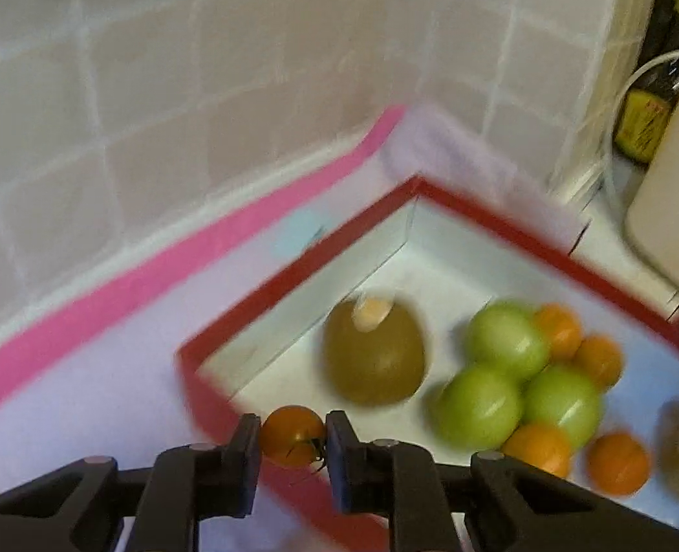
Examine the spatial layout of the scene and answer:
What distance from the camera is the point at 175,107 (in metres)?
0.29

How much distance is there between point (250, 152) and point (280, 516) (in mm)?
266

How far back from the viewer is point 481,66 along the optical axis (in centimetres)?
38.7

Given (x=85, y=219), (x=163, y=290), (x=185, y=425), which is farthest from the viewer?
(x=163, y=290)

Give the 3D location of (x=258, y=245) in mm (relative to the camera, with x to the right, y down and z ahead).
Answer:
(-58, -22, 345)

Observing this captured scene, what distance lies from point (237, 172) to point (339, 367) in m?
0.19

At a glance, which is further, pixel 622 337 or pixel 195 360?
pixel 622 337

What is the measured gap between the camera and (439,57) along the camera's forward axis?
409 millimetres

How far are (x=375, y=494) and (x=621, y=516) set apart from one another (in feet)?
0.18

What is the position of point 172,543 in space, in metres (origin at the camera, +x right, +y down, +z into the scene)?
(-0.024, 0.039, 0.060)

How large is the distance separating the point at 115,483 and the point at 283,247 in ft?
0.89

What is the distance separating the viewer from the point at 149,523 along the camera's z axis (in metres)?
0.07

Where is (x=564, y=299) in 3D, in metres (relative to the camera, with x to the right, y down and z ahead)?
(0.158, 0.015, 0.314)

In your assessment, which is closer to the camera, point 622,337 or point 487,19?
point 622,337

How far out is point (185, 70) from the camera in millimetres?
281

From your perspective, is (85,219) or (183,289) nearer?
(85,219)

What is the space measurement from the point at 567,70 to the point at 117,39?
1.073 ft

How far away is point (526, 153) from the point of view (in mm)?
400

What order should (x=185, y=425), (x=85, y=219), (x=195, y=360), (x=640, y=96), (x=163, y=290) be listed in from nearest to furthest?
1. (x=195, y=360)
2. (x=185, y=425)
3. (x=85, y=219)
4. (x=163, y=290)
5. (x=640, y=96)

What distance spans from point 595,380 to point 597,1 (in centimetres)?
27.7

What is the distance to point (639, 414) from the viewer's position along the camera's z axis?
28.7 cm

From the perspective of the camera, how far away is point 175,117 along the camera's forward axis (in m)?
0.29

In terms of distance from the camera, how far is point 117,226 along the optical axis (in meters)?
0.30
